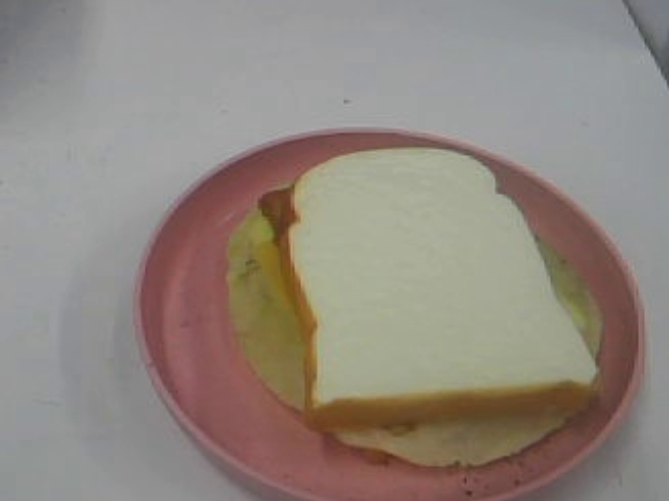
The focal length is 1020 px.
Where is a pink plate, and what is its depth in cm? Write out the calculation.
Location: (256, 438)
Endpoints: (138, 330), (643, 330)
Apparent size = 643 - 138 = 505 px
Actual size: about 20.7 cm
Distance = focal length * actual size / apparent size = 1020 * 20.7 / 505 = 41.8 cm
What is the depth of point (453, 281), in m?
0.40
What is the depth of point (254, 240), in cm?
45.3
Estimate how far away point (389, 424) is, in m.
0.39
